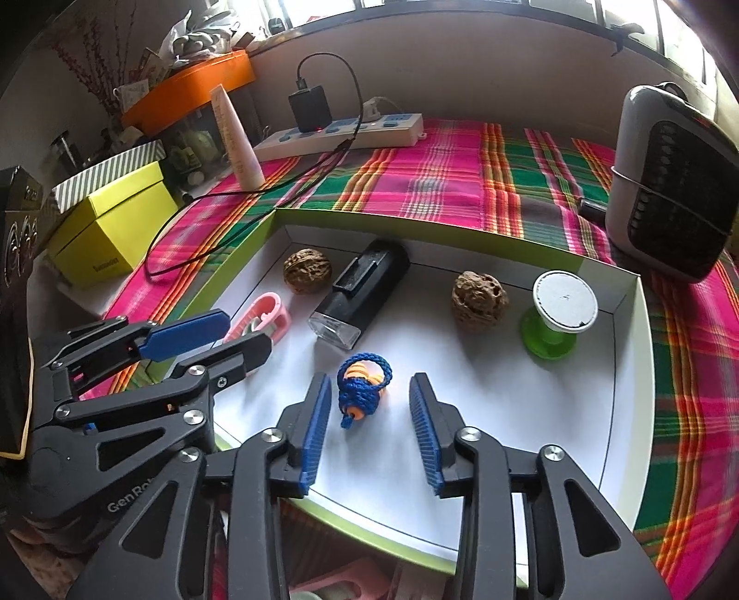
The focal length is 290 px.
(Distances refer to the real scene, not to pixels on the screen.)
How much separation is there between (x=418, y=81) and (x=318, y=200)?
314mm

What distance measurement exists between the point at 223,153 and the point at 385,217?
1.454 ft

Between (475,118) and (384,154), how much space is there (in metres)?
0.221

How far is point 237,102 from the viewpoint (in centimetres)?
39.2

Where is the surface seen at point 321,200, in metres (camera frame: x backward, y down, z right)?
(-0.252, -0.103, -0.043)

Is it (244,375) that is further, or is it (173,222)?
(173,222)

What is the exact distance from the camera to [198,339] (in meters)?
0.135

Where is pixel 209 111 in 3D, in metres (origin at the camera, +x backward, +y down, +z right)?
(-0.336, -0.333, -0.265)

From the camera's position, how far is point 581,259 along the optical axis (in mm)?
113

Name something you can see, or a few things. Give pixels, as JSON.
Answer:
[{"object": "blue cord knot", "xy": [363, 390]}]

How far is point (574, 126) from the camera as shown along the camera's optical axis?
296 mm

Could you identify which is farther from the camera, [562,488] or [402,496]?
[402,496]

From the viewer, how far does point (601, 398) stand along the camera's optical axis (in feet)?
0.329

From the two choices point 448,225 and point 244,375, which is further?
point 448,225

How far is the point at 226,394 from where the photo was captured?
147 mm

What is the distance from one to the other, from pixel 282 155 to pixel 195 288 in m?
0.257

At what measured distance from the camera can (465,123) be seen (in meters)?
0.337

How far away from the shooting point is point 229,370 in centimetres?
10.8
